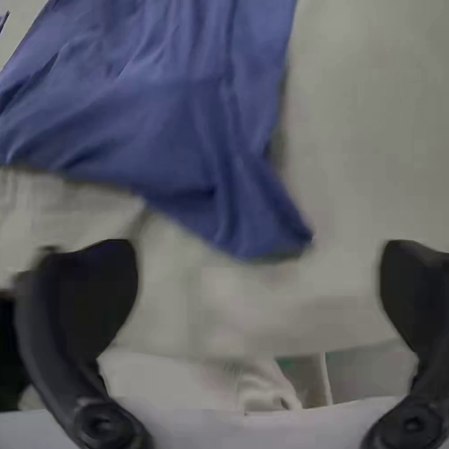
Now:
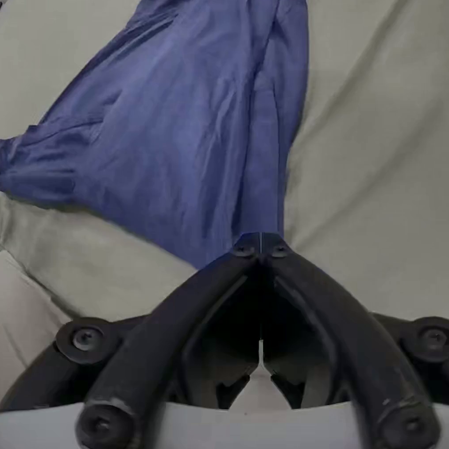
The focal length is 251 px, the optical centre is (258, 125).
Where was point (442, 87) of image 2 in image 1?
out of view
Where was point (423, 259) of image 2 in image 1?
[325, 193]
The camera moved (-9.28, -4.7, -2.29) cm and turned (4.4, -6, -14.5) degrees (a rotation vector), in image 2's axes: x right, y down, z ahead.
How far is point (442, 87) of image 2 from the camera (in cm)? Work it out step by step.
In image 1: out of view, so can't triangulate
Depth by eye ≈ 21.4 cm
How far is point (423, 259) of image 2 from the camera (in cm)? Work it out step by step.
In image 1: (325, 193)
Lens distortion: too large to triangulate
Depth by eye ≈ 15.7 cm
